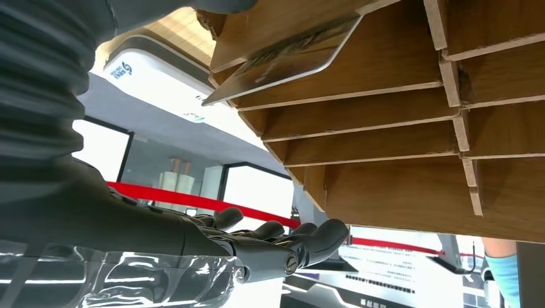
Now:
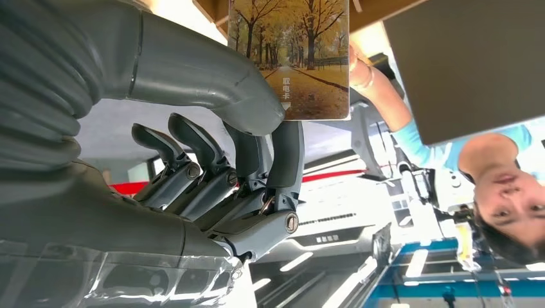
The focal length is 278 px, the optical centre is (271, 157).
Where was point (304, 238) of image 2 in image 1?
[348, 294]
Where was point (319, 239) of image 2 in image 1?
[363, 301]
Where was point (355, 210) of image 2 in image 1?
[416, 288]
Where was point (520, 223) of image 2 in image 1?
out of view
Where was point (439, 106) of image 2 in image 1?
out of view
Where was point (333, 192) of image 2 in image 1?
[395, 258]
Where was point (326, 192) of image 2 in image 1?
[387, 254]
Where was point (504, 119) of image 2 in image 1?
out of view
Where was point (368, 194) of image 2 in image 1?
[437, 276]
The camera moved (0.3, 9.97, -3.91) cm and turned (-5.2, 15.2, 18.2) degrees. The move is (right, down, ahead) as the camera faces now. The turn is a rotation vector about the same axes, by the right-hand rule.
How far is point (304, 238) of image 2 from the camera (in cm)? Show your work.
In image 1: (348, 294)
Lens distortion: small
Without the rotation = (348, 294) rotated by (5.2, -15.2, -18.2) degrees = (304, 241)
Parallax in y = 241 − 238 = 3 px, too small to triangulate
Depth by eye ≈ 854.9 cm
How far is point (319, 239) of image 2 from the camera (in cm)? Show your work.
In image 1: (363, 301)
Lens distortion: small
Without the rotation = (363, 301) rotated by (5.2, -15.2, -18.2) degrees = (317, 242)
Parallax in y = 242 − 239 = 3 px, too small to triangulate
Depth by eye ≈ 833.8 cm
